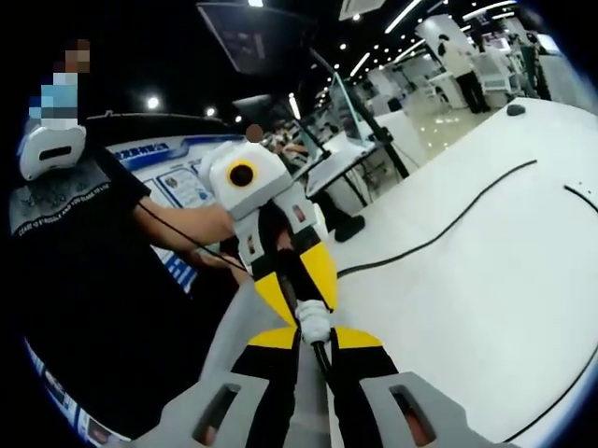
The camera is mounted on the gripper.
pixel (206, 105) rearward offset from the gland at (314, 321) (feet): 7.5
pixel (444, 161) rearward offset from pixel (424, 370) (feet): 1.0
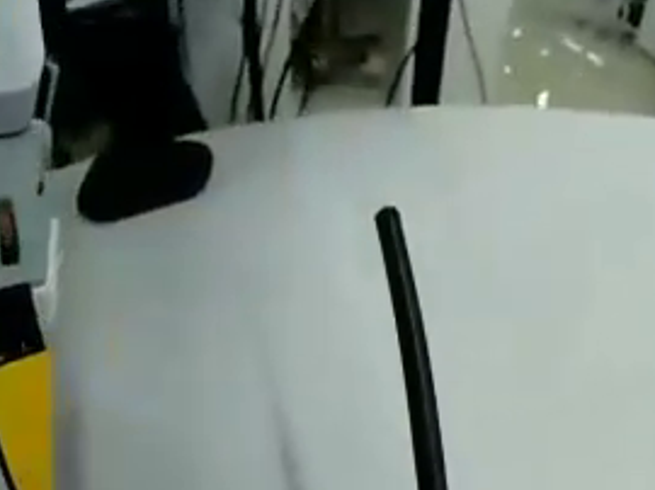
pixel (610, 6) rearward offset from pixel (476, 423) (feet): 11.6
pixel (168, 207) rearward offset from pixel (544, 270) (feet): 0.2
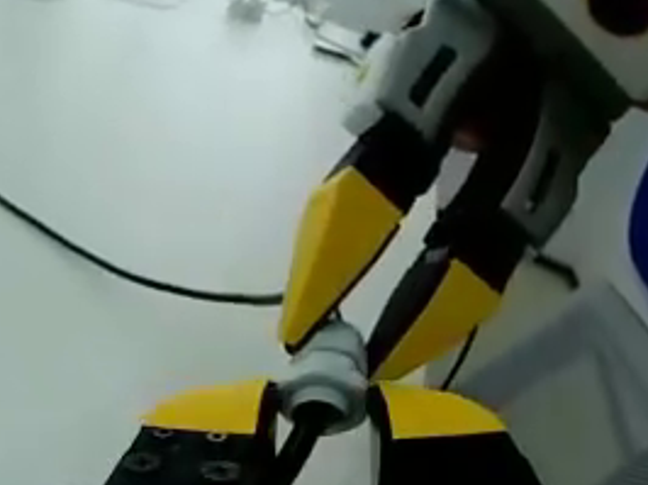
pixel (257, 347) rearward offset from the gland at (320, 378) (feet): 0.9
pixel (6, 59) rearward offset from pixel (403, 364) (feet): 1.4
